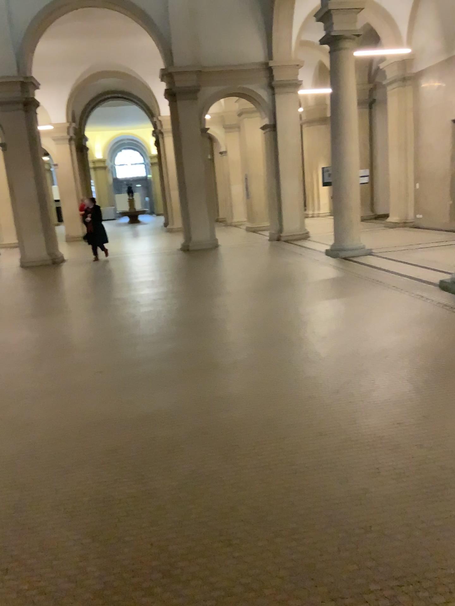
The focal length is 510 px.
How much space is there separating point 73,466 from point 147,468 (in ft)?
1.53

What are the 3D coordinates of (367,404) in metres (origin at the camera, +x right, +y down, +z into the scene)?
(0.98, 0.76, 3.53)

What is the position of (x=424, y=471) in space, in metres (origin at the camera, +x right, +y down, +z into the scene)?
(1.05, 0.93, 2.68)

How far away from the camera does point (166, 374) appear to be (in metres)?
4.41

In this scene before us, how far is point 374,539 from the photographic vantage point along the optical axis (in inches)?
86.4

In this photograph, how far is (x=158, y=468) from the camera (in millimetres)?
2914

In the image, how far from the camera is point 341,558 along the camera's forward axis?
210cm

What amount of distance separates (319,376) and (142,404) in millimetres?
1438

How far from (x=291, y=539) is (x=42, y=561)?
1107 millimetres

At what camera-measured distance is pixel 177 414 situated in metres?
3.62

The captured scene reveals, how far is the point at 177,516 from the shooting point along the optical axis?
247cm

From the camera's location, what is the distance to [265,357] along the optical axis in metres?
4.64

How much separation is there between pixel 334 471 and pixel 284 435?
503mm

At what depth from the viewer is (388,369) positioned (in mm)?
4133

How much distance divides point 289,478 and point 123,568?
97 centimetres

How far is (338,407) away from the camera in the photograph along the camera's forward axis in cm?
353

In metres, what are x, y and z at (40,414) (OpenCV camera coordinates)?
(-1.40, 0.89, 3.81)
